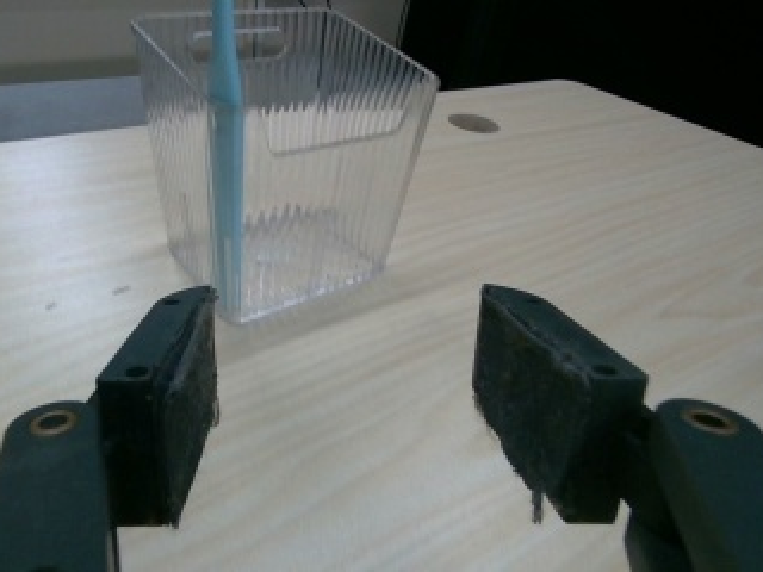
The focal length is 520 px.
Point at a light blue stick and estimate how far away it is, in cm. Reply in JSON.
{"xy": [225, 72], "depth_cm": 16.9}
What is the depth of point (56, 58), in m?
1.306
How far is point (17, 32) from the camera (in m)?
1.232
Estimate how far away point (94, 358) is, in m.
0.218
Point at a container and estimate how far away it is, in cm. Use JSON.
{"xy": [337, 94], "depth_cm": 28.1}
